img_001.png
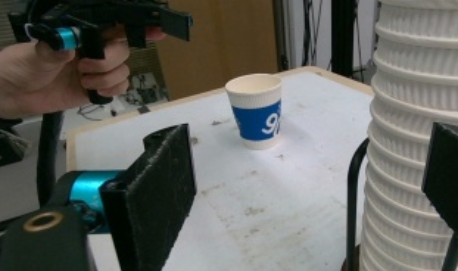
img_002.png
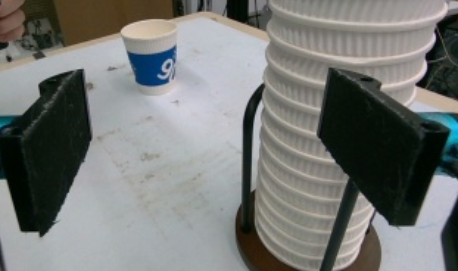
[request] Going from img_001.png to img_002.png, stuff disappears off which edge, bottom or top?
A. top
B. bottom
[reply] A.
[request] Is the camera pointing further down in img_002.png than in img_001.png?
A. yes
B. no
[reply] A.
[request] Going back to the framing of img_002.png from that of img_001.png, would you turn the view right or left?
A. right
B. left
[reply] A.
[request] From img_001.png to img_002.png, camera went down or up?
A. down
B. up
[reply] A.
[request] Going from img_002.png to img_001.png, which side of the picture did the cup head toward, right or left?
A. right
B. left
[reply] A.
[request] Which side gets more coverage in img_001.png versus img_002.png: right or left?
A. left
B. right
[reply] A.
